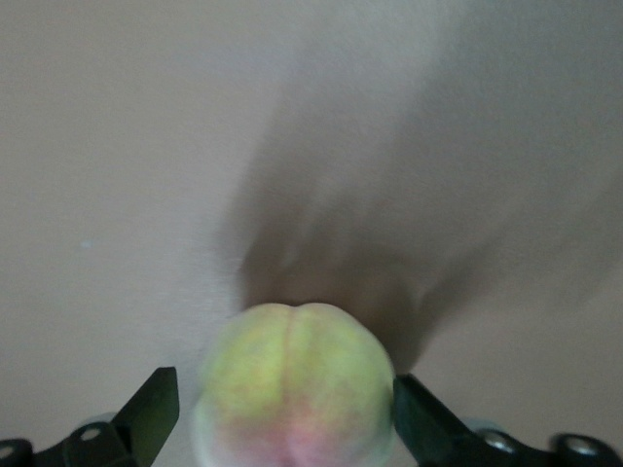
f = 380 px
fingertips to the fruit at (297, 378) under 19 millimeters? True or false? false
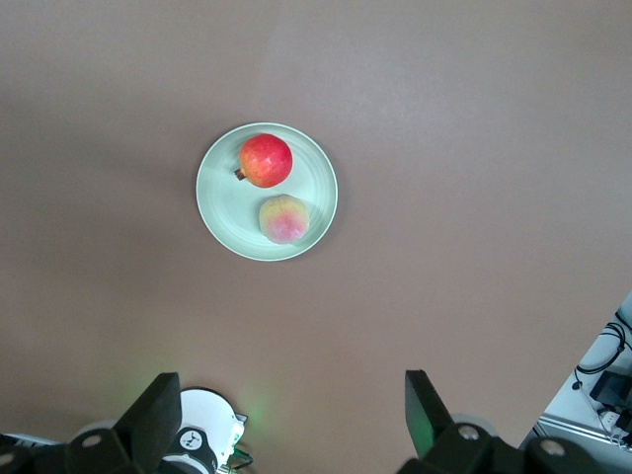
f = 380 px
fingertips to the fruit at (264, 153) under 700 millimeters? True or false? true
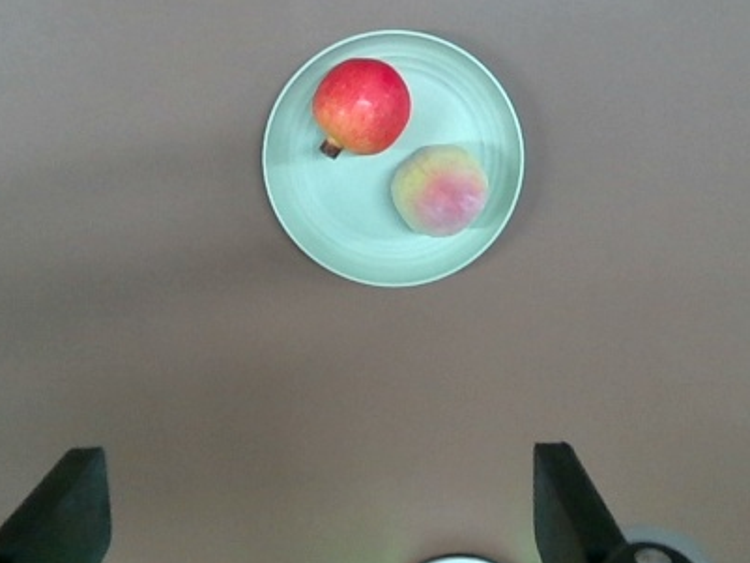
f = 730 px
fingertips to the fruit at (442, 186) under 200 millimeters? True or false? false
